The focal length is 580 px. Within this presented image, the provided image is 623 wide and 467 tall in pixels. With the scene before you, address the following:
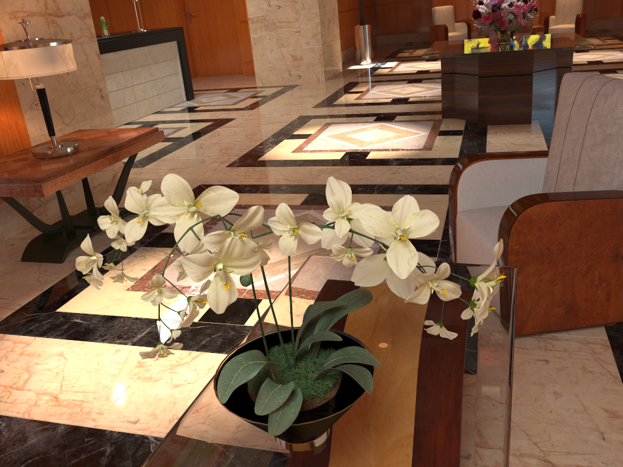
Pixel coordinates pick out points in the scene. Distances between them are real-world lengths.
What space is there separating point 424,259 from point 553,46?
16.7ft

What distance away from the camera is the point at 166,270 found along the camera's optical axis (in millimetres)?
3323

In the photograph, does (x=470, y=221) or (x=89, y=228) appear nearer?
(x=470, y=221)

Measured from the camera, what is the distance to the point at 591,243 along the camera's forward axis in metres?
2.19

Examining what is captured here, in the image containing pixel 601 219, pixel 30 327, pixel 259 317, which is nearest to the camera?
pixel 259 317

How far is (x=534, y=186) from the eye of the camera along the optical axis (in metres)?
2.74

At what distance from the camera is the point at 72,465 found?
6.42 ft

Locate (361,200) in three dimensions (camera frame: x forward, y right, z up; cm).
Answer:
(412, 36, 24)

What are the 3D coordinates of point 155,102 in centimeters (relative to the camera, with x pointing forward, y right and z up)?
(859, -231, 195)

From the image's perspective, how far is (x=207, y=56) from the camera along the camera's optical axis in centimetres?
1236

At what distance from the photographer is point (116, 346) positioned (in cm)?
262

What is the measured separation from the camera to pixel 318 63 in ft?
33.0

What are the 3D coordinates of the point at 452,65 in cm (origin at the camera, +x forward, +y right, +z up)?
(614, 151, 181)

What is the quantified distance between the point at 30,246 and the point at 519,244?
2.96 metres

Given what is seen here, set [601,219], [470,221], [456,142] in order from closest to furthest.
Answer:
1. [601,219]
2. [470,221]
3. [456,142]

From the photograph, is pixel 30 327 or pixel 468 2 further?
pixel 468 2

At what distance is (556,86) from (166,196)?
5857 mm

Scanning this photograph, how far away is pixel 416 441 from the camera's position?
121cm

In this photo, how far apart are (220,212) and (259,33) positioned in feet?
32.2

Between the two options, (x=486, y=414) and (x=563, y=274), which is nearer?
(x=486, y=414)

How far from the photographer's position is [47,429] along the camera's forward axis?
2.14m

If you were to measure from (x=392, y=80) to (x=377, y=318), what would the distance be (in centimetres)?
840

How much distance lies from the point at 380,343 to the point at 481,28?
5.48 m
